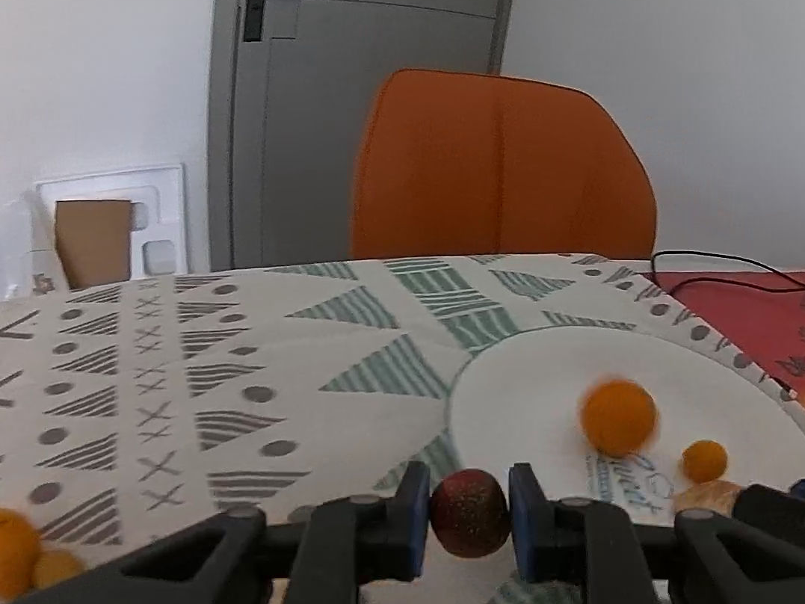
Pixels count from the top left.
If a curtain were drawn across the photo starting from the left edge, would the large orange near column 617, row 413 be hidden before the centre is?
No
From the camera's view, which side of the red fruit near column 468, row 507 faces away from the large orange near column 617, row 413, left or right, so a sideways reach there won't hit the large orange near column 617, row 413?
Left
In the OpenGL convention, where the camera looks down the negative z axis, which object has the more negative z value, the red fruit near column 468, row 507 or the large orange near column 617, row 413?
The large orange
